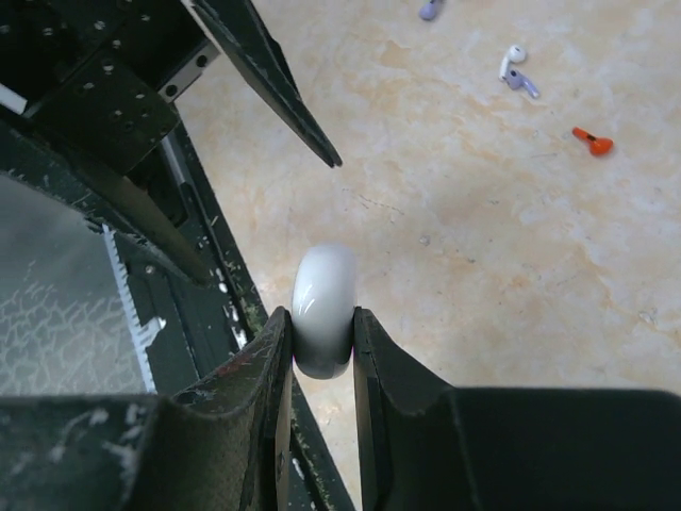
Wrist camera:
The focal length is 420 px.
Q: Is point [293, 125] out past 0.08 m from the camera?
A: Yes.
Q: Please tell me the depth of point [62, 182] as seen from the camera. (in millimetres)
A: Somewhere near 145 mm.
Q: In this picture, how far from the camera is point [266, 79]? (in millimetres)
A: It's roughly 151 mm from the lens.
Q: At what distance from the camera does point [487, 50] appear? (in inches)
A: 15.2 in, roughly.
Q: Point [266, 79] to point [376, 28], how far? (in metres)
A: Roughly 0.346 m in a straight line.
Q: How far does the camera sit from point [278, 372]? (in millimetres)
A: About 96 mm.
